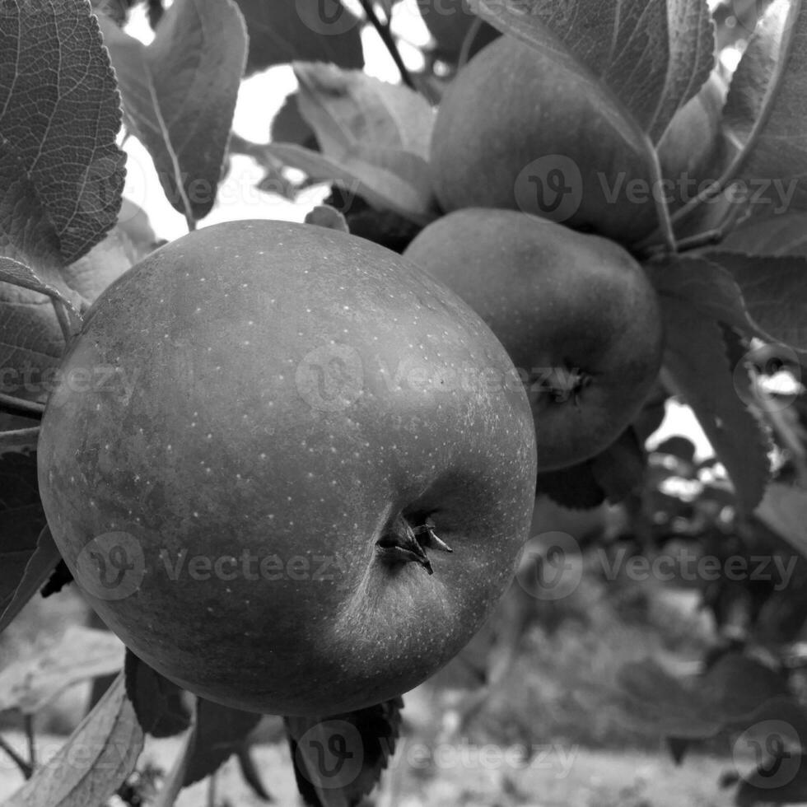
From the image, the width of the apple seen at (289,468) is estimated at eight centimetres.
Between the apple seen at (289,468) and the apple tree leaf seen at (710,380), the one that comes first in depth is the apple.
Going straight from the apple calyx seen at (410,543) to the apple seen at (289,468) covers three centimetres.
